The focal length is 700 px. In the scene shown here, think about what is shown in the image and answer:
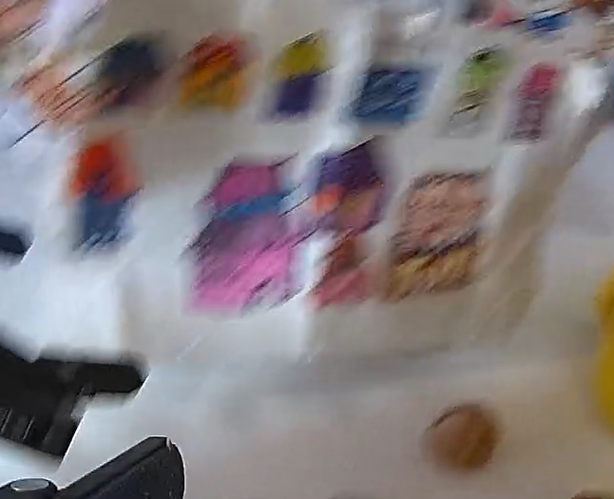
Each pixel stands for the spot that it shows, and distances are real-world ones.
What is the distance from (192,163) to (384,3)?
0.497 ft

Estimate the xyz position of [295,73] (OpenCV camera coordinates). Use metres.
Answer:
(-0.009, -0.104, 0.416)

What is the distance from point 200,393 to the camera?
0.514 m

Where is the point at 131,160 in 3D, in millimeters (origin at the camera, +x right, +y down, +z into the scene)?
(-106, -54, 419)

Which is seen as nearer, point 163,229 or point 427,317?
point 163,229

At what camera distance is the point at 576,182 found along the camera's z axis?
52.7 cm

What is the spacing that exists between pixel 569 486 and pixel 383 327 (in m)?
0.181

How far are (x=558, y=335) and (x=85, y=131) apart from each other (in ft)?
1.409

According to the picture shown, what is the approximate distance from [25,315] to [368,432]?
0.255m

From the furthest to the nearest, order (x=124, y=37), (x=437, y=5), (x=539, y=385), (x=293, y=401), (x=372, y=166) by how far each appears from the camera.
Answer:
(x=539, y=385) > (x=293, y=401) > (x=372, y=166) > (x=437, y=5) > (x=124, y=37)

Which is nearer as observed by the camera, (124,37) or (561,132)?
(124,37)

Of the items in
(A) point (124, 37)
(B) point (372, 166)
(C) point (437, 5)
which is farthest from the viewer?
(B) point (372, 166)

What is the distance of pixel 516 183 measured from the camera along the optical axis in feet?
1.658

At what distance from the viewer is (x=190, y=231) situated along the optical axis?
0.453m

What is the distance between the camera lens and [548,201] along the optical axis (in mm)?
525

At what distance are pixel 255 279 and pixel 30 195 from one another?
15.9 cm

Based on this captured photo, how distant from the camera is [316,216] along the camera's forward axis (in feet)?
1.532

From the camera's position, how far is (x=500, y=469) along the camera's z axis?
478 mm

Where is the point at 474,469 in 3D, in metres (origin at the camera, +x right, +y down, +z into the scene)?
(0.116, 0.156, 0.478)

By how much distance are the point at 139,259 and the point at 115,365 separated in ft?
0.642

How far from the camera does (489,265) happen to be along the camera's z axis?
1.753 feet

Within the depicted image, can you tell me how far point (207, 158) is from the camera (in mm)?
431
